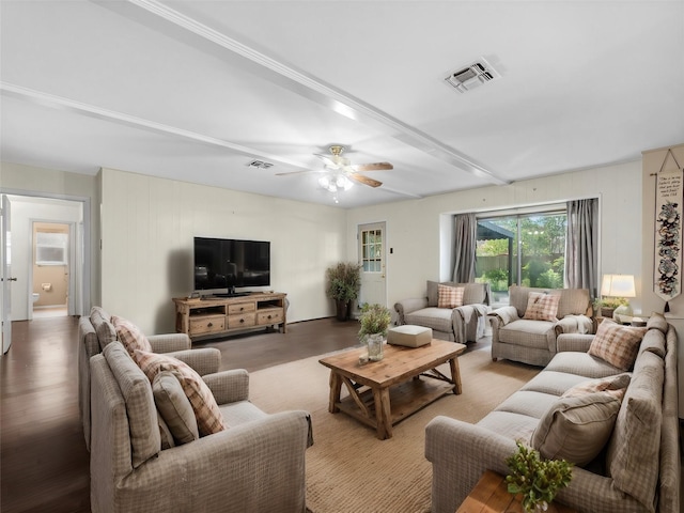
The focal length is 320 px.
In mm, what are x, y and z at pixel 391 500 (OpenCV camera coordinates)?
(269, 1323, 1760)

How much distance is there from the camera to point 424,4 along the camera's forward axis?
1.57 m

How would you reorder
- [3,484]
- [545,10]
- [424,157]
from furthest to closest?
1. [424,157]
2. [3,484]
3. [545,10]

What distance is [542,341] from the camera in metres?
3.68

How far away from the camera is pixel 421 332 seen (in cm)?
325

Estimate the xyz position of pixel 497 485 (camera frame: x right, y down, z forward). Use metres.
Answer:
(0.59, 0.87, 1.23)

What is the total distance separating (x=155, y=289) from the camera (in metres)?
4.84

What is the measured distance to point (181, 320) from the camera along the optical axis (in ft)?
15.7

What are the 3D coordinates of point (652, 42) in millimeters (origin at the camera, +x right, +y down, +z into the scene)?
(1748, -1206, 1828)

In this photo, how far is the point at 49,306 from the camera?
8.34 m

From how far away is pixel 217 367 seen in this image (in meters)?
2.44

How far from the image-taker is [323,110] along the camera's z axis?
8.68 feet

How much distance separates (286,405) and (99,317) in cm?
163

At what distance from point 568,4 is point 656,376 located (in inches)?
70.2

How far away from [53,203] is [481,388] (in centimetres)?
887

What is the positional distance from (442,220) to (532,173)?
67.3 inches

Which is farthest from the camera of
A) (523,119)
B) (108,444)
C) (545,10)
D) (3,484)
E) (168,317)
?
(168,317)

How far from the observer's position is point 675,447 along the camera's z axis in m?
1.08

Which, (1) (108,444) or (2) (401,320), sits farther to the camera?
(2) (401,320)

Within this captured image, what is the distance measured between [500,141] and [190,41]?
292 centimetres

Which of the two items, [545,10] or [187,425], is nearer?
[187,425]

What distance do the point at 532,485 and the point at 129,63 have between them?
2962 millimetres

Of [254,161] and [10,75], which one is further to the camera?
[254,161]
